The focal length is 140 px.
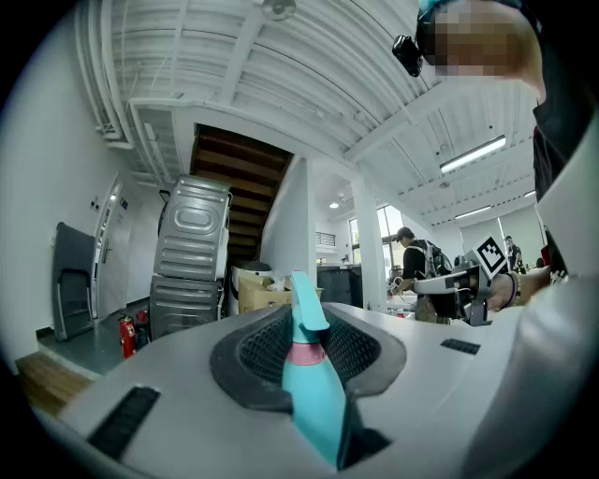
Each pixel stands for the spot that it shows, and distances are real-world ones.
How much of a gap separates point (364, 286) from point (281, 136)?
6.895 ft

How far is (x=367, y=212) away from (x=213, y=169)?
221.2cm

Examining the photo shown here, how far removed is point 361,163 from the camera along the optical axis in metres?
2.052

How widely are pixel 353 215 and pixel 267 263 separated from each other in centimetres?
330.8

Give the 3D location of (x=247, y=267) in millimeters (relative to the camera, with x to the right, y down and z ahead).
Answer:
(-689, 381, 1740)

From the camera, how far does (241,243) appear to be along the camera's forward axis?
261.5 cm

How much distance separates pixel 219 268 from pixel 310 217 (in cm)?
101.8

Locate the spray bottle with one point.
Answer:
(317, 398)

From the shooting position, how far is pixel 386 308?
1540mm

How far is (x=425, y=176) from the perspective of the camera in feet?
6.987

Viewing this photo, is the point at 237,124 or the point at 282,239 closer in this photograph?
the point at 237,124

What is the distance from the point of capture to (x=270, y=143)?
1.466 meters

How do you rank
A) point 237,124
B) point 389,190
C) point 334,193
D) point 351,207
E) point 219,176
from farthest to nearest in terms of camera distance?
point 351,207 → point 334,193 → point 389,190 → point 219,176 → point 237,124

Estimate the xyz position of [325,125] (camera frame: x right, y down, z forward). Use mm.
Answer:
(303, -1398, 1477)

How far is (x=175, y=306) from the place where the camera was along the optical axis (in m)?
0.757

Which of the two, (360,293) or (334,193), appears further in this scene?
(334,193)

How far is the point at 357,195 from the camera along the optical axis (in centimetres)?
203.2

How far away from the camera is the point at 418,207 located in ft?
10.960
